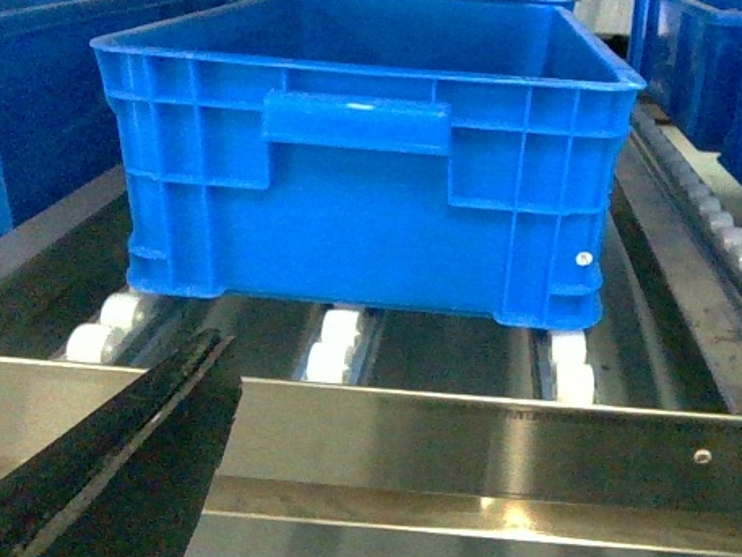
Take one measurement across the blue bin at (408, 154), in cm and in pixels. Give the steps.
Physical span ≈ 29.6 cm
Opposite edges: (121, 129), (613, 173)
Span in the image = sqrt((613 - 121)^2 + (173 - 129)^2) = 494 px
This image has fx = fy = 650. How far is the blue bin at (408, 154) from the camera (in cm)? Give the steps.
Distance = focal length * physical span / span in the image = 650 * 29.6 / 494 = 38.9 cm
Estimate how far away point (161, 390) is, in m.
0.09
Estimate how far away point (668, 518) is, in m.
0.35
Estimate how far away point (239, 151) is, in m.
0.39
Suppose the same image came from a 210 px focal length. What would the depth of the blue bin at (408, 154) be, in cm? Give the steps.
Distance = focal length * physical span / span in the image = 210 * 29.6 / 494 = 12.6 cm
